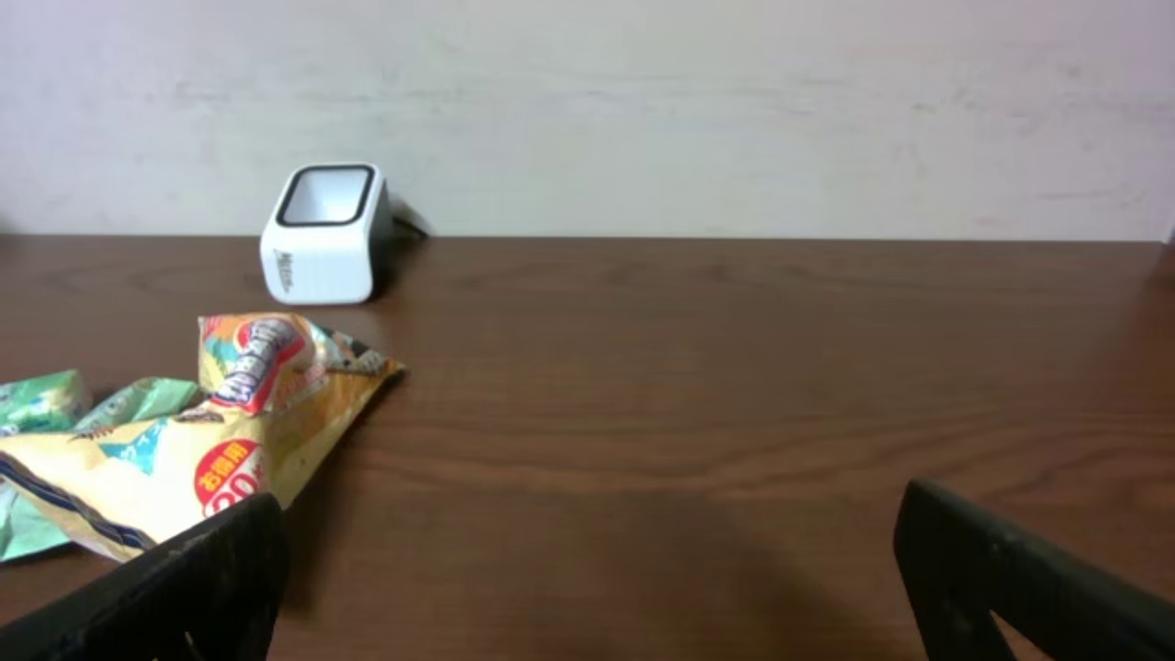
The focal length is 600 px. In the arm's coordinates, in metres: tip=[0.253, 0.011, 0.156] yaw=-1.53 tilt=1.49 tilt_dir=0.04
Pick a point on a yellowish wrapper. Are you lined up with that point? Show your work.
Yellowish wrapper: at (133, 480)
Spot straight below the gripper: below the picture
Offset right in the picture ≈ -0.175 m
Offset up in the picture ≈ 0.102 m
Picture right, in the arm's axes = (cos(yaw), sin(yaw)) = (cos(-1.53), sin(-1.53)) = (0.041, -0.999)
Picture up, in the arm's axes = (-sin(yaw), cos(yaw)) = (0.999, 0.041)
Move = offset right × picture right + offset up × picture up = -0.175 × (0.041, -0.999) + 0.102 × (0.999, 0.041) = (0.095, 0.179) m
New position = tip + move = (0.253, 0.011) + (0.095, 0.179) = (0.348, 0.190) m
Length of the move = √(0.095² + 0.179²) = 0.203 m
Lined up (within 0.02 m)? 0.203 ≥ 0.02, so no
